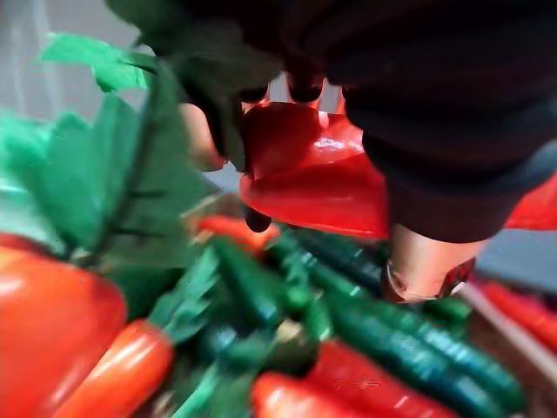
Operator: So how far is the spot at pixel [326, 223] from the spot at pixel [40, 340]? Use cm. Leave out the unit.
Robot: 10.5
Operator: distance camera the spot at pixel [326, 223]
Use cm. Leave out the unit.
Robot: 10.1
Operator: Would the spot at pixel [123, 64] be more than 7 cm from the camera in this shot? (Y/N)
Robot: Y
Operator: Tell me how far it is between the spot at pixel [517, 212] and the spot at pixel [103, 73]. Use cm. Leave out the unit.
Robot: 16.8
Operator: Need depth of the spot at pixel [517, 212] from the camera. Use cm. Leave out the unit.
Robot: 8.5
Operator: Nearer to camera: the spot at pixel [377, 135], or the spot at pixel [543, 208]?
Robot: spot at pixel [377, 135]
